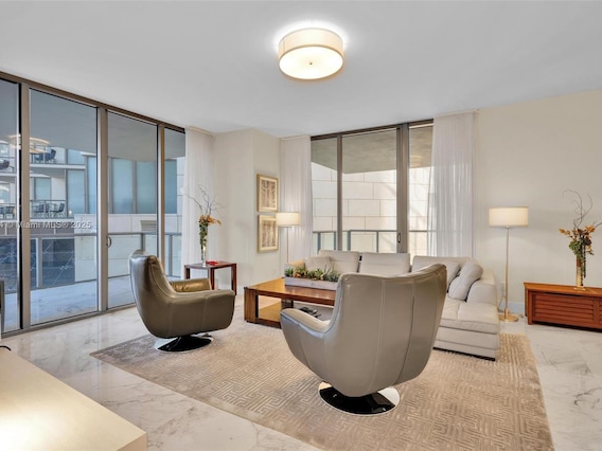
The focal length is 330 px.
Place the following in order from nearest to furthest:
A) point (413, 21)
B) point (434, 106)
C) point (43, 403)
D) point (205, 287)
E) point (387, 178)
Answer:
point (43, 403), point (413, 21), point (205, 287), point (434, 106), point (387, 178)

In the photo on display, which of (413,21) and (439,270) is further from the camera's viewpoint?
(413,21)

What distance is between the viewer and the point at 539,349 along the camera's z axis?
10.7ft

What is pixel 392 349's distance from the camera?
1928 millimetres

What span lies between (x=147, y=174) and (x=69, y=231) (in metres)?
1.42

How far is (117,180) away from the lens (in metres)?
4.67

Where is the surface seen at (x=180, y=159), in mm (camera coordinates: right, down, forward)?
(-2087, -1148, 5663)

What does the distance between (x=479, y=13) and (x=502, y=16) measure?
0.21 m

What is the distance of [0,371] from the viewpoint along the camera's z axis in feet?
4.52

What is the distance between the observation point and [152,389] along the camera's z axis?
2.45 m

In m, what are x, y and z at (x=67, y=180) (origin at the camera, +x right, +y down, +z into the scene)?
(-2.98, -0.58, 4.14)

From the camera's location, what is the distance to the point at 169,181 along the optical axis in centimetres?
542

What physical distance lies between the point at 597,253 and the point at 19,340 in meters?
6.74

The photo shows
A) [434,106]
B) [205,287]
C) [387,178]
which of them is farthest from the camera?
[387,178]

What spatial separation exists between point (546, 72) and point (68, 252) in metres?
6.06

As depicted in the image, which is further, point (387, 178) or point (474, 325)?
point (387, 178)

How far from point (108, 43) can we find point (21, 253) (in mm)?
2525

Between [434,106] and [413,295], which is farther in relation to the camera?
[434,106]

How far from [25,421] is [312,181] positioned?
5.56 m

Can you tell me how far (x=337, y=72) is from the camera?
302 cm

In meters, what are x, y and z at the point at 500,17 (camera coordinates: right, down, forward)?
(1.59, -1.66, 2.65)

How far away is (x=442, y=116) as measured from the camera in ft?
16.4

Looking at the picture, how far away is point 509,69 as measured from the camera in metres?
3.53
